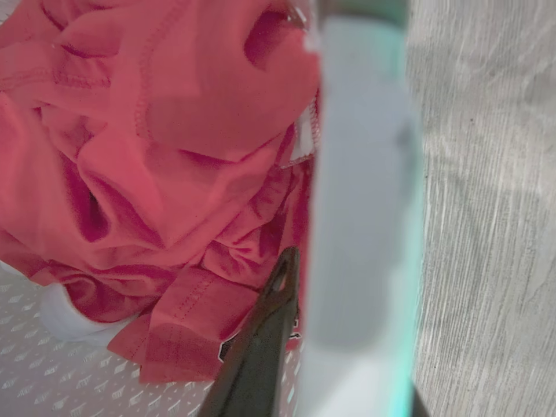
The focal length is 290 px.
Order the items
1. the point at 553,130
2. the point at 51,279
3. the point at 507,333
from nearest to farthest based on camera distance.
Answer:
1. the point at 553,130
2. the point at 507,333
3. the point at 51,279

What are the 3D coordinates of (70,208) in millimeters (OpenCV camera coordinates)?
(-132, 0, 195)

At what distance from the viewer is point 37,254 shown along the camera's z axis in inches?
8.83

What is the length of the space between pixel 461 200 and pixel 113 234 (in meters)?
0.227

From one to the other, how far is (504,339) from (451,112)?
16.7 centimetres

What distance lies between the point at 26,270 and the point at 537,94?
1.219 feet

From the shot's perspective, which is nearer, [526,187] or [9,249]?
[526,187]

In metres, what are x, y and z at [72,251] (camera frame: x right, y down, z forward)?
(-0.141, 0.030, 0.209)

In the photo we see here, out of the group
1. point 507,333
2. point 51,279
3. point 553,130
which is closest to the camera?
point 553,130

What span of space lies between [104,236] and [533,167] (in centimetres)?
27.6

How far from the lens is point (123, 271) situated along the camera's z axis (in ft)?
0.700

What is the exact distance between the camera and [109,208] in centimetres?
18.8

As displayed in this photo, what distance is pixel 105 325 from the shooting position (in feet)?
0.720

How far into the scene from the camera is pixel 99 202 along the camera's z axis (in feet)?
0.621

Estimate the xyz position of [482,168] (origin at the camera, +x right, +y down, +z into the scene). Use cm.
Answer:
(13.1, -2.6, 17.0)

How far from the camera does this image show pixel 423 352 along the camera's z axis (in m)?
0.207

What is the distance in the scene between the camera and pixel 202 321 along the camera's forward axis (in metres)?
0.192

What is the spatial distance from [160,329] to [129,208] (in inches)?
3.19

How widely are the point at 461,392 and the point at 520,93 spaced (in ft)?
0.727

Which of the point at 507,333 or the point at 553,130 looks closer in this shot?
the point at 553,130

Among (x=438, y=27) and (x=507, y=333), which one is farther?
(x=507, y=333)

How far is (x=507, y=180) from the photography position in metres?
0.166

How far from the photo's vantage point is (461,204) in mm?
178
